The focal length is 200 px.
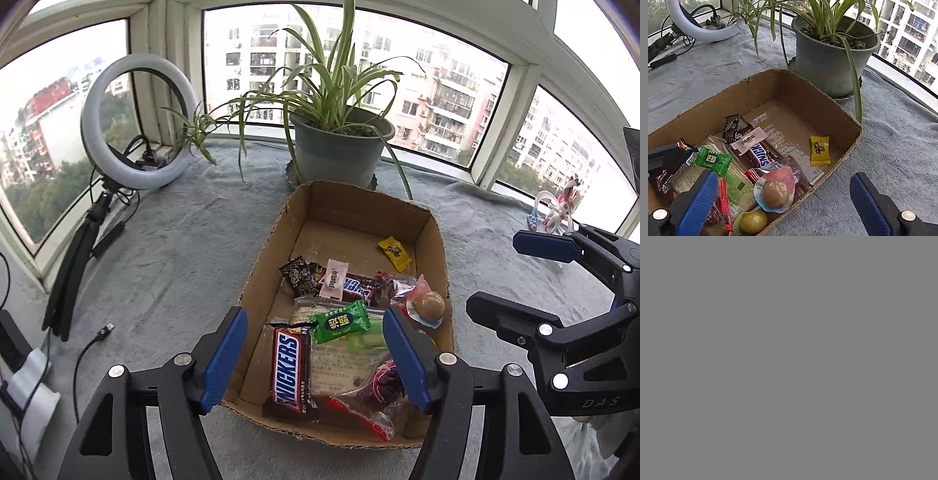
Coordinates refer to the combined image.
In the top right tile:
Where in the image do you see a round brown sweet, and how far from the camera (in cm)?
(776, 193), 18.0 cm

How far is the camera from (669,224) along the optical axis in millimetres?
64

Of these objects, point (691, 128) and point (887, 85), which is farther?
point (887, 85)

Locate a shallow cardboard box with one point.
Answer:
(847, 143)

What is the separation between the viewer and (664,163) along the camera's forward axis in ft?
0.390

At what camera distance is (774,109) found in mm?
331

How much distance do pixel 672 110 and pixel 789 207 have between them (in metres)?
0.269

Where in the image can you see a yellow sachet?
(820, 150)

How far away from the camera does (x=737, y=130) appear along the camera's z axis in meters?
0.296

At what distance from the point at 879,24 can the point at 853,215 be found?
1.277 feet

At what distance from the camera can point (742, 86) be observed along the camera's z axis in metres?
0.289

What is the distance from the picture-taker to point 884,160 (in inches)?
11.66

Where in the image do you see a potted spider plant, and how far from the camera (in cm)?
(831,60), 29.2 cm

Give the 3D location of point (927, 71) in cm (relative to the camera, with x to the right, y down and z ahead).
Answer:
(30.1, -10.3, 37.5)

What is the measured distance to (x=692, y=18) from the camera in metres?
0.394

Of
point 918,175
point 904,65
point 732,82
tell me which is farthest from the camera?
point 904,65

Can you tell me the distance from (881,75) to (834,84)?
0.166 m

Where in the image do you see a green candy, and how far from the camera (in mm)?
(712, 160), 209 mm

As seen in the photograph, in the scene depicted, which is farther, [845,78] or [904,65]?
[904,65]

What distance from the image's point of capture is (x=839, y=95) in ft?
1.169

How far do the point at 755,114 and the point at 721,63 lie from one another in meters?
0.175

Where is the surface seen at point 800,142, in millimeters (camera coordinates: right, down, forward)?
(11, 36, 296)
